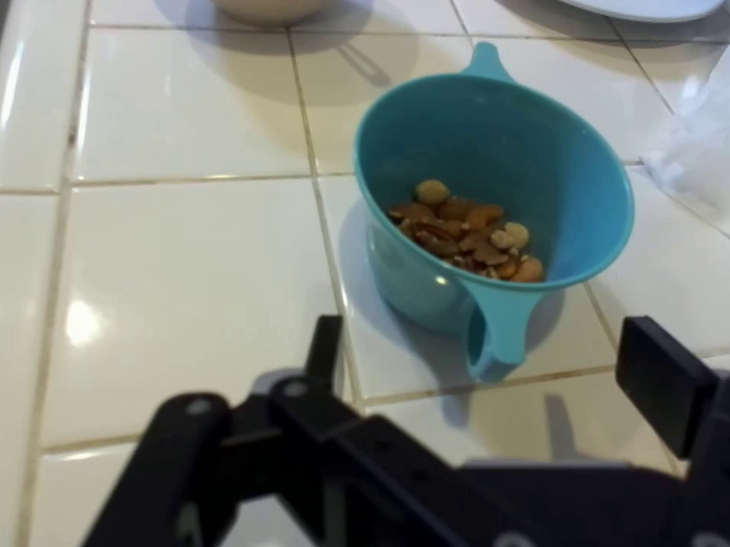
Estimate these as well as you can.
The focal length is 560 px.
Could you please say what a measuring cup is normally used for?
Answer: It is normally used for measuring out amounts of ingredients when cooking or baking.
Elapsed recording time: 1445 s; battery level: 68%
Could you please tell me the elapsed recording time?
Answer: The elapsed recording time is 1445 seconds.
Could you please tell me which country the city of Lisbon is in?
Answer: Portugal
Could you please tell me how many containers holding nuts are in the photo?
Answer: Just one
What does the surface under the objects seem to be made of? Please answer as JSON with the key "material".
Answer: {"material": "ceramic tile"}
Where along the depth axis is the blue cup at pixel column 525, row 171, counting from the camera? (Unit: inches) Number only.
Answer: 9.0
